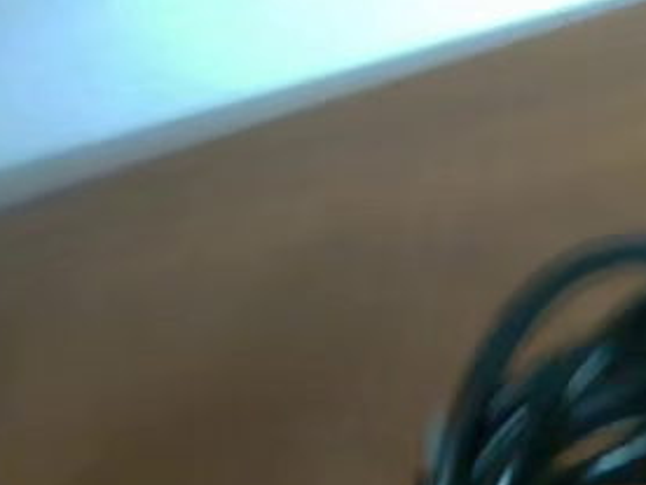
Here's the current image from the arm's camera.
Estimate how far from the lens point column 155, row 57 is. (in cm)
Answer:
Estimated at 55.7cm.
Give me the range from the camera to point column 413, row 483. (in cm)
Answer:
It's about 32.1cm away.
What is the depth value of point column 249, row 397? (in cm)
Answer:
Estimated at 40.7cm.
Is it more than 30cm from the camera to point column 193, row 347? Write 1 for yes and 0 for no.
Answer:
1
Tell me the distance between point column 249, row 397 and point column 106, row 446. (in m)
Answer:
roughly 0.090m
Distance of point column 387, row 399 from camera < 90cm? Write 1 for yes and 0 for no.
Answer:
1
